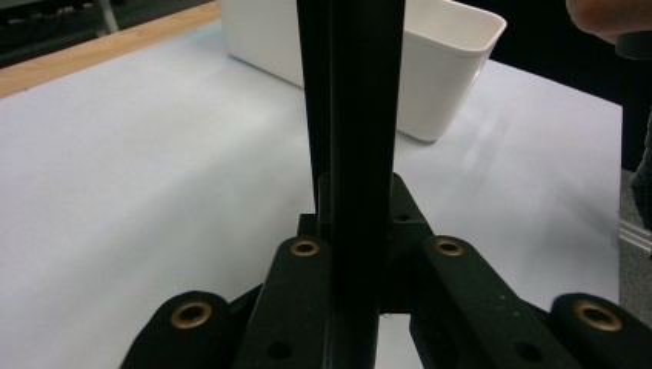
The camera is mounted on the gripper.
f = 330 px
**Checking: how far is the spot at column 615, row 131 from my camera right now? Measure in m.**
0.365 m.

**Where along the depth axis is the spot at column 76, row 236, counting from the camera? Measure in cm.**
21.1 cm.

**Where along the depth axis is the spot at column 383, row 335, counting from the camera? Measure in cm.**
18.9 cm.

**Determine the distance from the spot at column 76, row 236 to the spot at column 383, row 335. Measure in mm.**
200 mm.

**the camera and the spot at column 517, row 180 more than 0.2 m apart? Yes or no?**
Yes.

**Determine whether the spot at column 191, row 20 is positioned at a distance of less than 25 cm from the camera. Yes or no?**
No.

